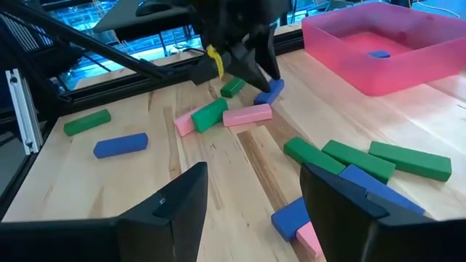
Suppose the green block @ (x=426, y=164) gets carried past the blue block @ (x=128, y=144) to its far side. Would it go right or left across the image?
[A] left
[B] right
[A]
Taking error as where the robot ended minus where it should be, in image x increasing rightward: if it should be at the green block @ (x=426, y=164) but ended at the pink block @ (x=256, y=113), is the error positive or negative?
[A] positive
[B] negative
[B]
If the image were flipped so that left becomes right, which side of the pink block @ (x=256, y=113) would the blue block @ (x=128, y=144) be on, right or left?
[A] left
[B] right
[B]
